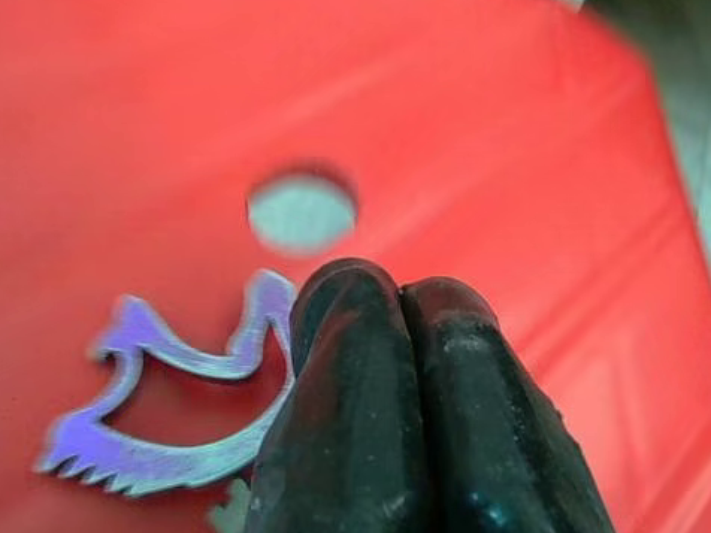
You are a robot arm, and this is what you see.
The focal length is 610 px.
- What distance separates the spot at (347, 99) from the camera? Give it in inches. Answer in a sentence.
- The range from the camera to the spot at (347, 99) is 7.5 inches.
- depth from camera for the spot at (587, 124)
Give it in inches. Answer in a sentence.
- As far as I can tell, the spot at (587, 124) is 8.1 inches from the camera.
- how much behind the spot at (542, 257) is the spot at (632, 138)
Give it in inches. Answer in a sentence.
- The range offset of the spot at (632, 138) beyond the spot at (542, 257) is 1.3 inches.
